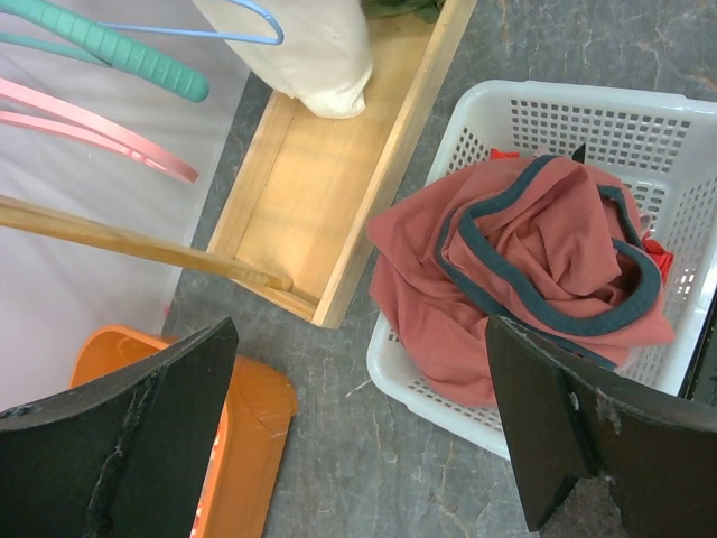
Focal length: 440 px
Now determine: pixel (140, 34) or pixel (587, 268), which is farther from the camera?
Pixel (140, 34)
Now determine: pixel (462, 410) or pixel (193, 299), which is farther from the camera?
Pixel (193, 299)
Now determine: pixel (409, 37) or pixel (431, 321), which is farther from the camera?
Pixel (409, 37)
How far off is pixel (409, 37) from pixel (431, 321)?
43 cm
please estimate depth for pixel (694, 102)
37 cm
